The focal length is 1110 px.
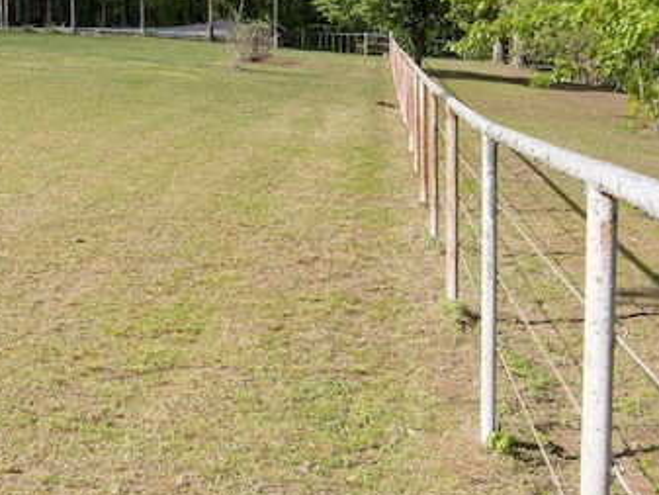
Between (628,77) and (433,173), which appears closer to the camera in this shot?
(433,173)

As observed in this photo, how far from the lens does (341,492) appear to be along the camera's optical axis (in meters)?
4.20

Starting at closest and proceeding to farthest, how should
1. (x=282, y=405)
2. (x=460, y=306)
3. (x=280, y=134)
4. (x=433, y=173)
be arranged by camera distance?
(x=282, y=405) < (x=460, y=306) < (x=433, y=173) < (x=280, y=134)

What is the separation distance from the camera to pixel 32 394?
5.03 metres

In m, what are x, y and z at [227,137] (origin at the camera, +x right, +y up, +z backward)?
(-1.37, 1.48, -14.94)

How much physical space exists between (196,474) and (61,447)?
61cm

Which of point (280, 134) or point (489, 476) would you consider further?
point (280, 134)

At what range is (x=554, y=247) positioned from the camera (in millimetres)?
9202

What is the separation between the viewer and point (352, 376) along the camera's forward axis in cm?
557

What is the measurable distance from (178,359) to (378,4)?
3501 cm

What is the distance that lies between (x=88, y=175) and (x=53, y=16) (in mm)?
56243

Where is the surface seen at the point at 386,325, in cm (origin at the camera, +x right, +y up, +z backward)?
(32, -45, -652)

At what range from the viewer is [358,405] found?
5138 millimetres

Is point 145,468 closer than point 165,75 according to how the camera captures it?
Yes

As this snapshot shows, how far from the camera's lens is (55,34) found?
45.9m

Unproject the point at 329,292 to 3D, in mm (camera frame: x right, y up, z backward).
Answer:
(-3, -290, -7226)

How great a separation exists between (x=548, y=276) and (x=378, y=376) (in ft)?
9.39

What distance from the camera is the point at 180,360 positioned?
5660mm

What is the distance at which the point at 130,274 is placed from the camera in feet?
24.0

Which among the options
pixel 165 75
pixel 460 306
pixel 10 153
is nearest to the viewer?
pixel 460 306

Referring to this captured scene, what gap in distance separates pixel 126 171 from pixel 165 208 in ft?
6.65

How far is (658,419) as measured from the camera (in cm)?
518

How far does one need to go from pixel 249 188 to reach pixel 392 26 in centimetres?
2955
